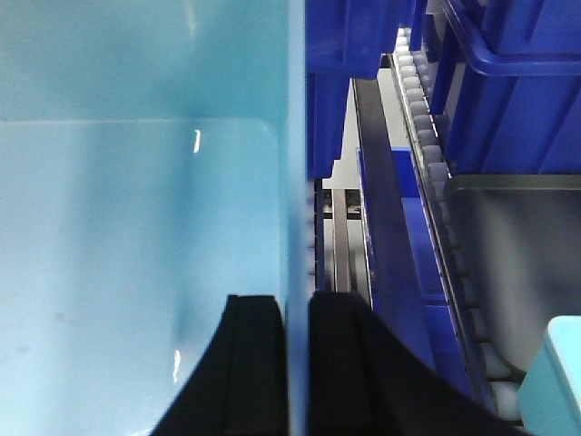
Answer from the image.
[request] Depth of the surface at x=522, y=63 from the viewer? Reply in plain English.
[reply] 42.9 centimetres or so.
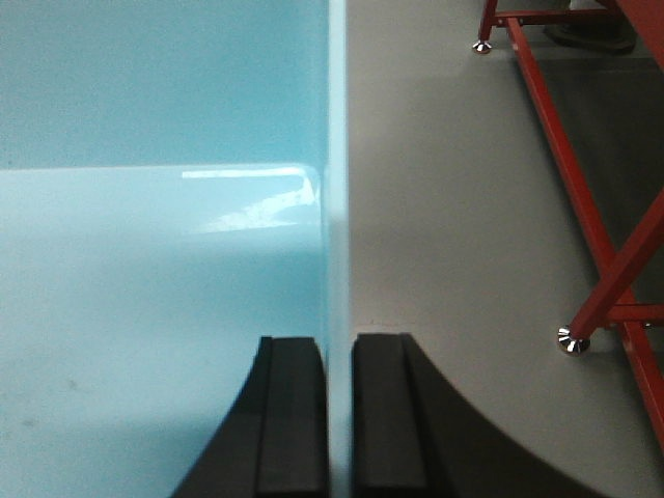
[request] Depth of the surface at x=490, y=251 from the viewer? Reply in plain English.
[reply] 148.5 centimetres or so.
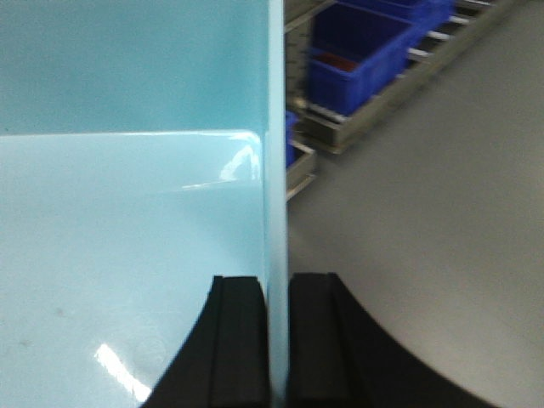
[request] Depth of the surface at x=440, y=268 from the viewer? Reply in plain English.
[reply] 122.4 centimetres or so.
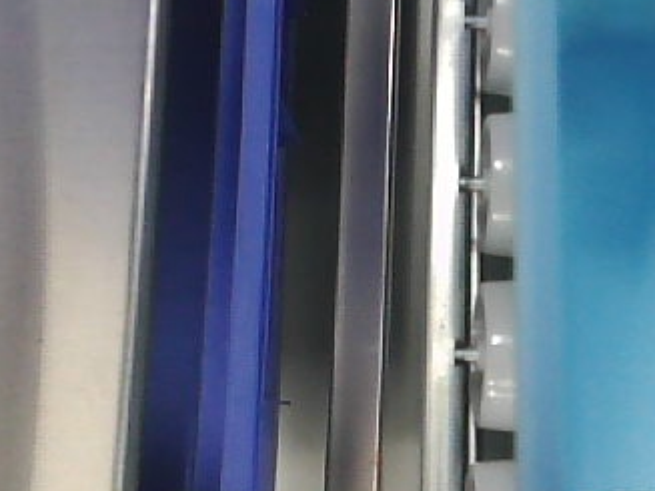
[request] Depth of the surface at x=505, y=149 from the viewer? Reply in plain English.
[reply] 19.2 centimetres or so.
